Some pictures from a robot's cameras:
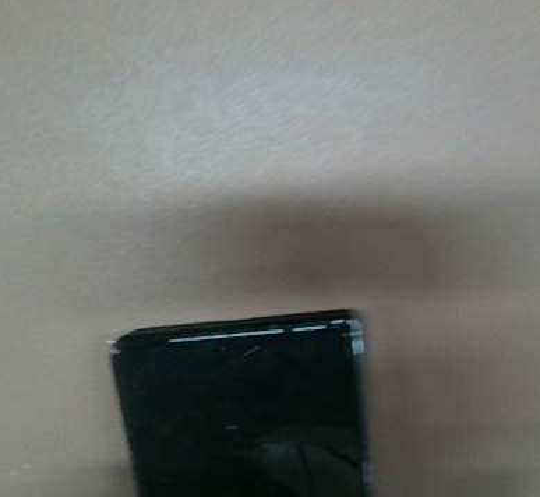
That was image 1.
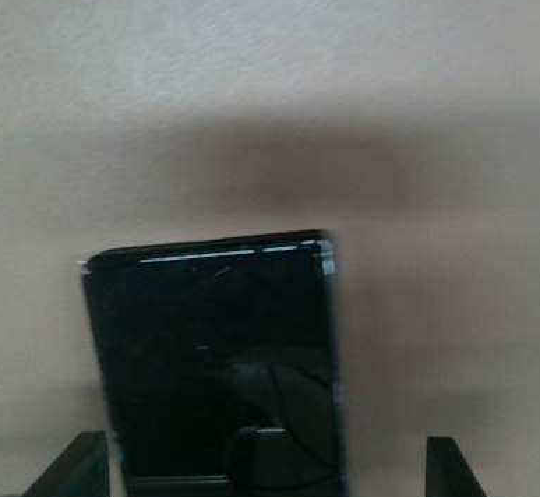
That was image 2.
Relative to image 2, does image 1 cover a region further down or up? up
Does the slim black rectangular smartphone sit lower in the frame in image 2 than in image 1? no
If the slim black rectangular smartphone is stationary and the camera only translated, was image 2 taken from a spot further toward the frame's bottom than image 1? yes
